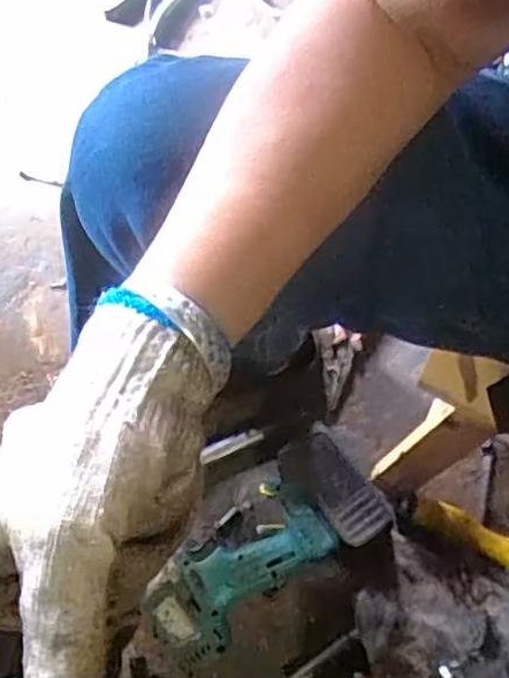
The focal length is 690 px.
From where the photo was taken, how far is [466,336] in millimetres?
436

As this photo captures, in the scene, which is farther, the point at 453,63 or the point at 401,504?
the point at 401,504

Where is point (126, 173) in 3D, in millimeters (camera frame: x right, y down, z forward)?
(-61, -79, 321)

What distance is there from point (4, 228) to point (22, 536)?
646 mm

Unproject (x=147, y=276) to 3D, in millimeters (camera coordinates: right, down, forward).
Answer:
(-41, -24, 261)

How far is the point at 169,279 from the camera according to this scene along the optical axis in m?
0.258

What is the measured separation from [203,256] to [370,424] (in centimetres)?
52.8

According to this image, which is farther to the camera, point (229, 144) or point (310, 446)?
point (310, 446)

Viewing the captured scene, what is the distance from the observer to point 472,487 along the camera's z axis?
725mm

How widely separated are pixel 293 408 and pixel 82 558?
0.532m

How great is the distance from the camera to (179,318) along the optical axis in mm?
254

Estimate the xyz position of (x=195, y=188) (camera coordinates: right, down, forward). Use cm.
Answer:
(-2.5, -6.2, 28.2)

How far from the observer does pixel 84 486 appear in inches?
8.75

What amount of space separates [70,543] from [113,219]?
171 millimetres

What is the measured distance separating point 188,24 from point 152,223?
2.107 ft

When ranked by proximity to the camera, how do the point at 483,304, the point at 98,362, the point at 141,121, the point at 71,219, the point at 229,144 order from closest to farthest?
the point at 98,362, the point at 229,144, the point at 141,121, the point at 71,219, the point at 483,304

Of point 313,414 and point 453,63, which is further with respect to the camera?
point 313,414

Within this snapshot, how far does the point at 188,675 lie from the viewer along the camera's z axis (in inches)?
26.00

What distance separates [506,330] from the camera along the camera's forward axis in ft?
1.401

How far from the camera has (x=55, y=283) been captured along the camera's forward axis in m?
0.775

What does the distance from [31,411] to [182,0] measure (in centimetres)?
76.1

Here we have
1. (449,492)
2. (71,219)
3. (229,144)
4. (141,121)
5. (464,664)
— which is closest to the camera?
(229,144)

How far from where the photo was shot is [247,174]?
0.901 feet
